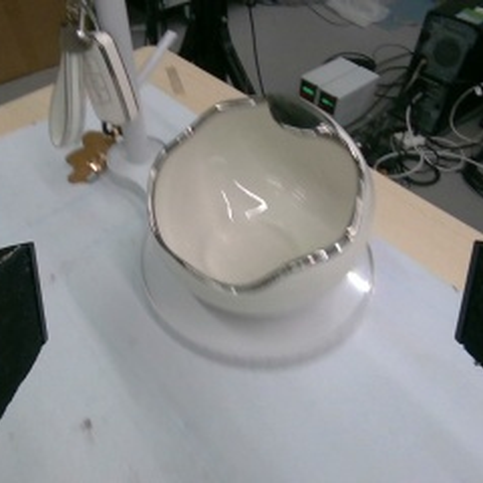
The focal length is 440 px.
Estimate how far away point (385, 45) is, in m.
1.858
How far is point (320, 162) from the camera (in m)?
0.263
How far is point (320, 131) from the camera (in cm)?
24.8
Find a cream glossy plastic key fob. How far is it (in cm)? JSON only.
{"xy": [109, 89], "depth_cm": 31.9}
